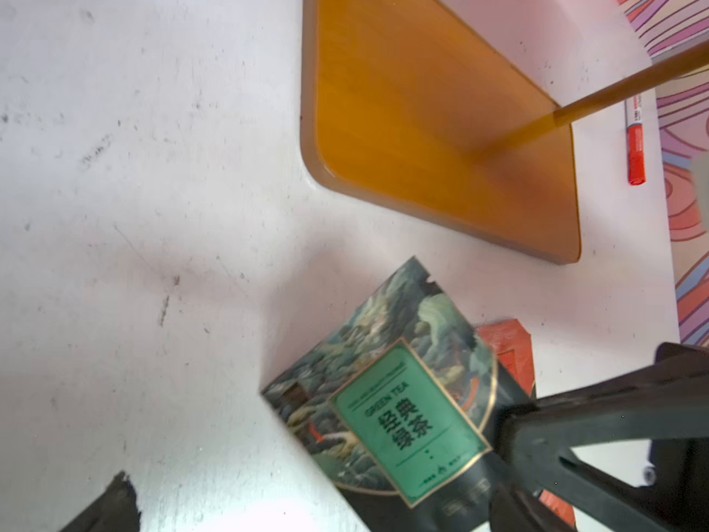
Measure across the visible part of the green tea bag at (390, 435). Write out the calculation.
Real size: about 7.9 cm
Edges: (333, 482), (493, 353)
Apparent size = sqrt((493 - 333)^2 + (482 - 353)^2) = 206 px
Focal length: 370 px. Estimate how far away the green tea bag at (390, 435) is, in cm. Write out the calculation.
Depth = focal length * real size / apparent size = 370 * 7.9 / 206 = 14.2 cm
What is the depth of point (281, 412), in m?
0.15
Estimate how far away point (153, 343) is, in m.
0.13
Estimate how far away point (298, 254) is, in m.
0.17
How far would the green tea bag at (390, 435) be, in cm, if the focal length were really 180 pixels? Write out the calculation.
Depth = focal length * real size / apparent size = 180 * 7.9 / 206 = 6.9 cm
